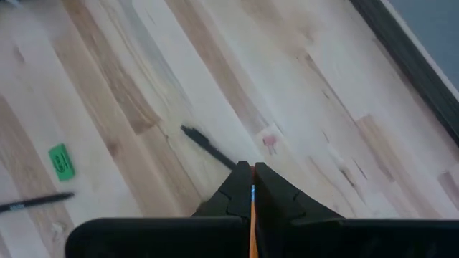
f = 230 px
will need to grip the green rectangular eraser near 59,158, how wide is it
2.4 centimeters

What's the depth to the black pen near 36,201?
31.0 centimeters

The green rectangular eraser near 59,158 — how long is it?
4.9 centimeters

